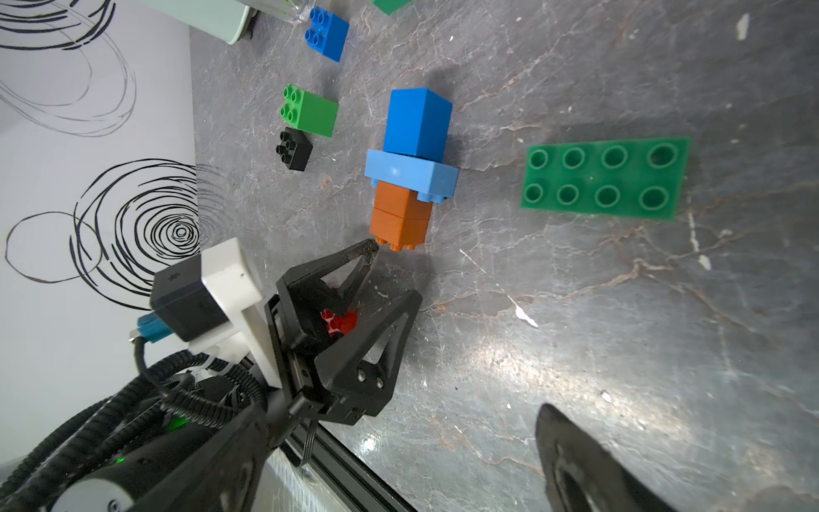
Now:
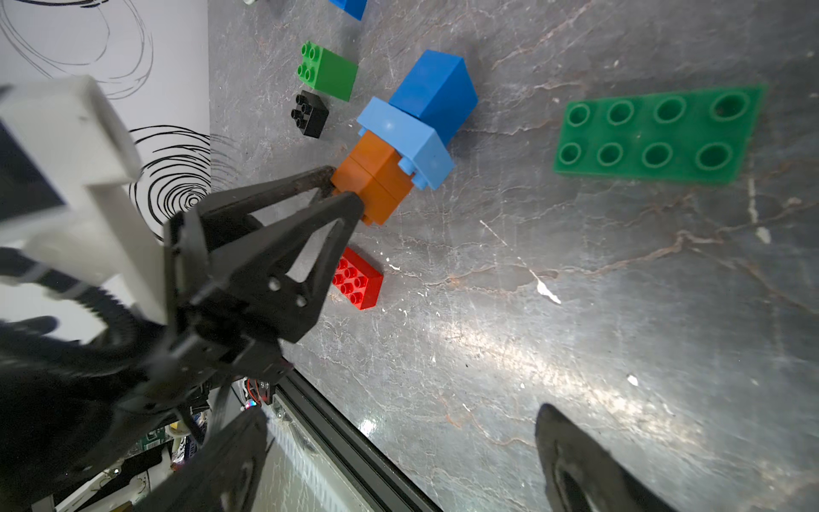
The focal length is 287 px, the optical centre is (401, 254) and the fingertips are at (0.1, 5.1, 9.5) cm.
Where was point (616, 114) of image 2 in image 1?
[571, 158]
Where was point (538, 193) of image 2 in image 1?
[510, 224]
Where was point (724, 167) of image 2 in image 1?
[663, 207]
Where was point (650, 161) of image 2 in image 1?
[602, 202]
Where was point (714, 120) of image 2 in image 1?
[651, 167]
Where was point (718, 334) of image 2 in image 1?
[676, 352]
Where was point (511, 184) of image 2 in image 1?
[485, 216]
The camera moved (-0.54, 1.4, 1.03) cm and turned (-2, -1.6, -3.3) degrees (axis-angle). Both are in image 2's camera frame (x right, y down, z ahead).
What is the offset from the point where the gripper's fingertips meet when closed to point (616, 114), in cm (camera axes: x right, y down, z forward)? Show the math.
Match in image 1: (571, 158)
Lens distortion: small
Corrected for the turn = (571, 158) rotated by (2, 1.6, 3.3) degrees = (590, 155)
Shift in y = 155 − 114 = 41 px
Pixels from centre = 155 − 254 = -99 px
Depth = (focal length × move down − pixels from centre × move ahead) ÷ shift = (287 × 1.4 − (-99) × 1.03) ÷ 41 = (401.8 − (-101.97)) ÷ 41 = 503.77 ÷ 41 = 12.3 cm
Right of the camera ≈ 9.3 cm
Down from the camera ≈ -5.6 cm
From the fingertips = (right, down, depth) − fingertips = (9.3, -5.6, 12.3) − (0.1, 5.1, 9.5) = (9.2, -10.7, 2.8) cm
Between the fingers? no
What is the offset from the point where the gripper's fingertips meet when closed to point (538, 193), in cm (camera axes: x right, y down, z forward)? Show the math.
Match in image 1: (510, 224)
Lens distortion: small
Corrected for the turn = (510, 224) rotated by (2, 1.6, 3.3) degrees = (522, 220)
Shift in y = 220 − 193 = 27 px
Pixels from centre = 220 − 254 = -34 px
Depth = (focal length × move down − pixels from centre × move ahead) ÷ shift = (287 × 1.4 − (-34) × 1.03) ÷ 27 = (401.8 − (-35.02)) ÷ 27 = 436.82 ÷ 27 = 16.2 cm
Right of the camera ≈ 7.8 cm
Down from the camera ≈ -3.2 cm
From the fingertips = (right, down, depth) − fingertips = (7.8, -3.2, 16.2) − (0.1, 5.1, 9.5) = (7.7, -8.3, 6.7) cm
Between the fingers? no
